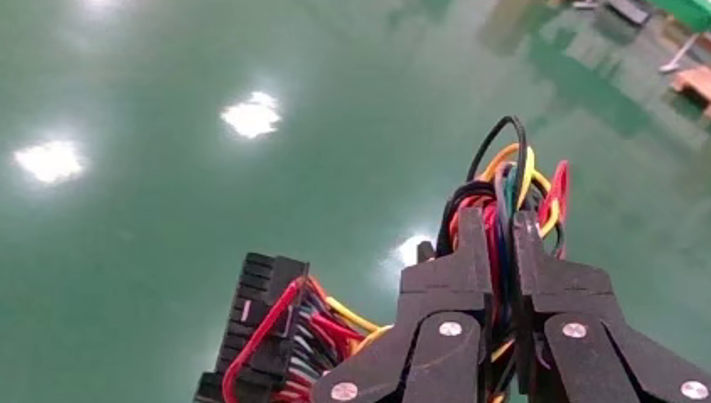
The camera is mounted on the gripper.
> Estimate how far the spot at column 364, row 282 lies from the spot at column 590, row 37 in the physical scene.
4.45 meters
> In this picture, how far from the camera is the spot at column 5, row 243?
1.69 meters
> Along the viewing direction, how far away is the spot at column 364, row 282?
2.16 meters
